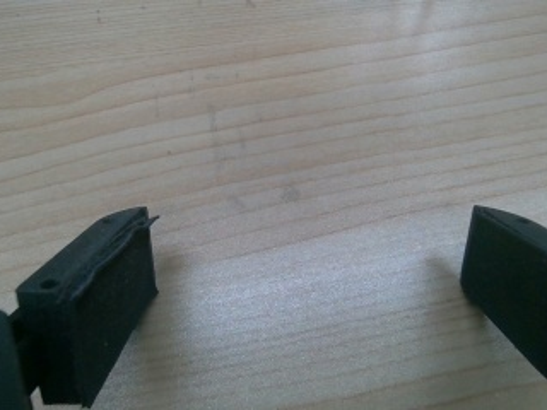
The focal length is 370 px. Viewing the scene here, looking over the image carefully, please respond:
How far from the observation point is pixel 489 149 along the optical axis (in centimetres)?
13.0

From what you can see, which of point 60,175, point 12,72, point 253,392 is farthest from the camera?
point 12,72

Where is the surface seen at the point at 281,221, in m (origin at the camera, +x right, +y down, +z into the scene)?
(0.002, 0.005, 0.117)

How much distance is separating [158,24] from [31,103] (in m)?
0.060

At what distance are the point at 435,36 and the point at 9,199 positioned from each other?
171 mm

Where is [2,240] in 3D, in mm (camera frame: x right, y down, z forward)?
(-85, 11, 114)

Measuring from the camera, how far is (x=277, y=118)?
0.135m

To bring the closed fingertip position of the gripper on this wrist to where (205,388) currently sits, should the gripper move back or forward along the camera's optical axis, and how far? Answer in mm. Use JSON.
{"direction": "back", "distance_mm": 17}

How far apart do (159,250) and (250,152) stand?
0.044 meters

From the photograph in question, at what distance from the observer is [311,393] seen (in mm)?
96

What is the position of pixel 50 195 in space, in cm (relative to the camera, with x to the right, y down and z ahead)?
(-7.4, -0.3, 12.1)

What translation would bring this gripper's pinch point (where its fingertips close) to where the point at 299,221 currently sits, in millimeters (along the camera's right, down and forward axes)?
(0, -2, 4)

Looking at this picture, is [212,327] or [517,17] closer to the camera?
[212,327]

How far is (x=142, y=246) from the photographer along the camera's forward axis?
8.4 centimetres

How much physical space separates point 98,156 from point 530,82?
163mm

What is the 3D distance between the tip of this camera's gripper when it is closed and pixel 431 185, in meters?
0.047

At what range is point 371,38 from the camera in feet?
0.502

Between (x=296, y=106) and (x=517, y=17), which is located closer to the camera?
(x=296, y=106)

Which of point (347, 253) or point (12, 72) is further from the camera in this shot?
point (12, 72)

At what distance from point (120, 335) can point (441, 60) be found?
0.148 metres

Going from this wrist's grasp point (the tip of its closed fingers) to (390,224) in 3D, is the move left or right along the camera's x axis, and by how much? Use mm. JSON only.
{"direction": "right", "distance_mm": 29}

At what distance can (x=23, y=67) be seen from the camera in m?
0.146

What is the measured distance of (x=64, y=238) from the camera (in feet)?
0.376

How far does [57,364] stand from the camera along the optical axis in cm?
6.0

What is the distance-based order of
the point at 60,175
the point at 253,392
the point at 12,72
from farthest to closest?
1. the point at 12,72
2. the point at 60,175
3. the point at 253,392

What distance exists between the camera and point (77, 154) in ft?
0.420

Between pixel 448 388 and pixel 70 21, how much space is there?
0.194 meters
